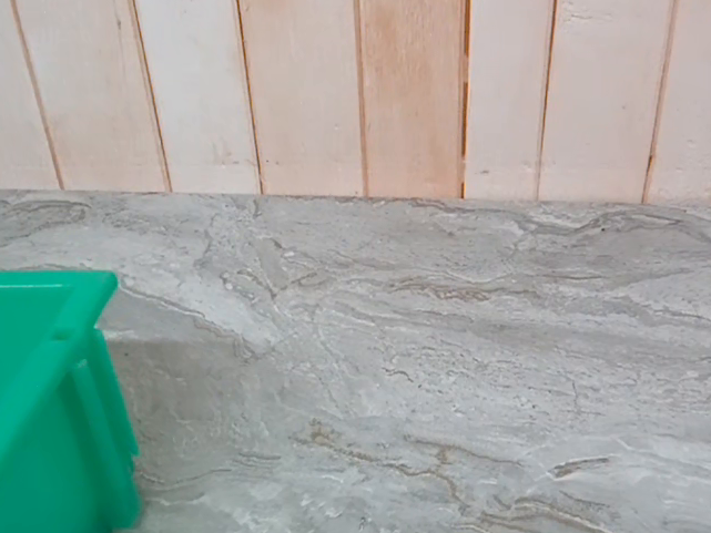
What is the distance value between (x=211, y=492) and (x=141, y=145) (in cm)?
30.4

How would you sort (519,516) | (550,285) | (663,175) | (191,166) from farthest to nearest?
(191,166), (663,175), (550,285), (519,516)

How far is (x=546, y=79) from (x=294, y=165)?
0.171 meters

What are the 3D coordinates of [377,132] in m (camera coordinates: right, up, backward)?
(0.016, 0.079, -0.496)

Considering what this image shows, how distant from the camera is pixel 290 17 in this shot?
47.5 centimetres

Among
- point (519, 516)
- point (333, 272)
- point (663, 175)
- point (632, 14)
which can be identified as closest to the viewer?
point (519, 516)

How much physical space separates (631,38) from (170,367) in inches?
12.55

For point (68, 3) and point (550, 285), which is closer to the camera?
point (550, 285)

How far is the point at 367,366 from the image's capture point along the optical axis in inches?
13.16

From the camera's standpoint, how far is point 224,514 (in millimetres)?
266

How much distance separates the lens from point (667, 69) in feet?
1.483

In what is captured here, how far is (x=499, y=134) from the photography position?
0.483 meters

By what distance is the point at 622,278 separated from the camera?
381 millimetres

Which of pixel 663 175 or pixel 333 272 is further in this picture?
pixel 663 175

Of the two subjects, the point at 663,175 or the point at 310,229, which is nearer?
the point at 310,229

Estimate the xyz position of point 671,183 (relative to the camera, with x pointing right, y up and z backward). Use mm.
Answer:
(207, 50, -479)

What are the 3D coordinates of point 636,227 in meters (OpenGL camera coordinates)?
(0.163, 0.020, -0.423)

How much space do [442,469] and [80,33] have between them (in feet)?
1.196

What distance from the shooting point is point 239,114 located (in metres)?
0.505

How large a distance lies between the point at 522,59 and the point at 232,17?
0.585 feet

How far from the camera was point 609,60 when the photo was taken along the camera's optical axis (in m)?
0.455

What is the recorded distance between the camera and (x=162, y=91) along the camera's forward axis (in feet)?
1.664

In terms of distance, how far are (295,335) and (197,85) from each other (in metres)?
0.211
